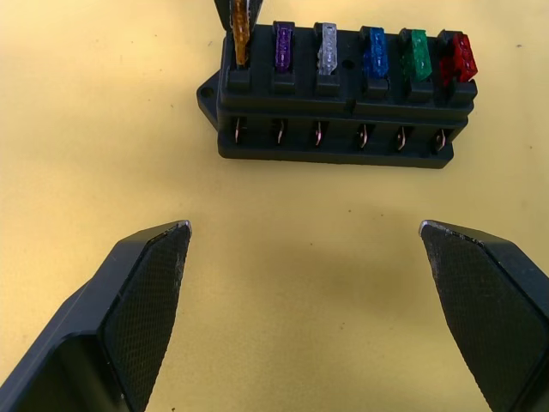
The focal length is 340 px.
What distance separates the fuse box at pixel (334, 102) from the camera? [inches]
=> 4.4 in
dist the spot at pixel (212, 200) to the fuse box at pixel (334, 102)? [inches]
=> 2.2 in
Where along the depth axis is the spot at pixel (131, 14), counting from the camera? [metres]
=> 0.159 m
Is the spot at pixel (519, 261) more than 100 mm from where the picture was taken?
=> no
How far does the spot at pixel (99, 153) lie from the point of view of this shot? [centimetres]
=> 13.1 cm
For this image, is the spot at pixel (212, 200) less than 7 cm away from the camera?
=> no
